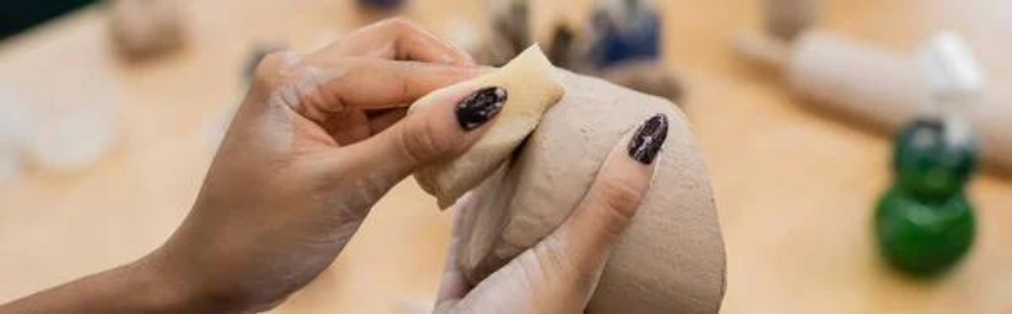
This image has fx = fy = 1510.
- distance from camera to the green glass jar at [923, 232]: 0.816 m.
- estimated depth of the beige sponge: 0.613 m.
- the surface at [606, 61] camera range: 0.988 m.
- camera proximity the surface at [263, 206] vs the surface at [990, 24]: The surface at [263, 206].
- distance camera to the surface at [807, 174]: 0.919 m.
